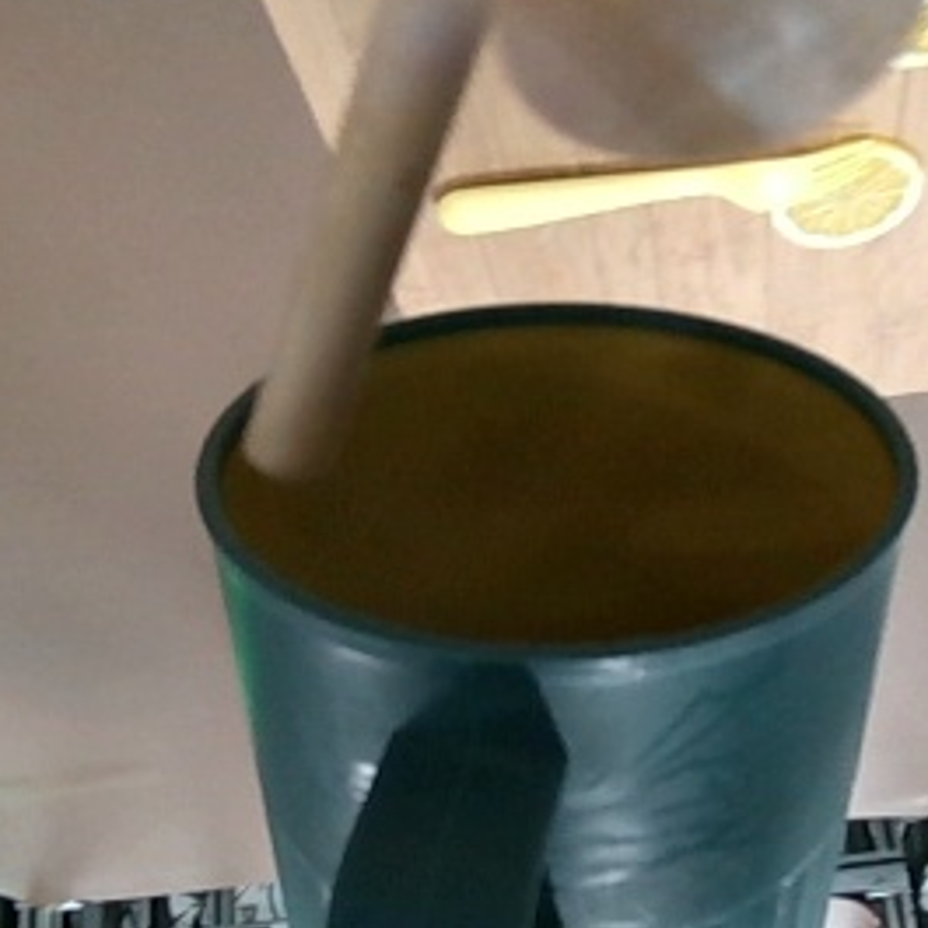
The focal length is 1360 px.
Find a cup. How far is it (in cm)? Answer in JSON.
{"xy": [632, 726], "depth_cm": 12.8}
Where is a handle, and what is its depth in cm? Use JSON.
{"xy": [513, 201], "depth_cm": 49.7}
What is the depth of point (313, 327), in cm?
13.4
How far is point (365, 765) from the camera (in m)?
0.135
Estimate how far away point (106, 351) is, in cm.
60.5
